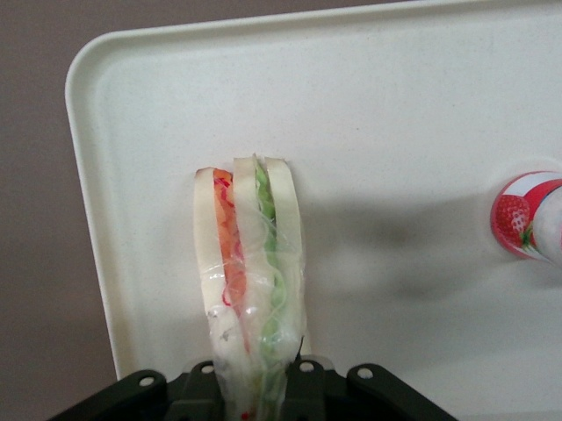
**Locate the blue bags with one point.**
Can't see any blue bags

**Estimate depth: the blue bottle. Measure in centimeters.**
Blue bottle not found

**What is the depth value of the spot at x=397, y=291 (centimeters)?**
20.6 cm

**Any wedge in view? True or false?**
True

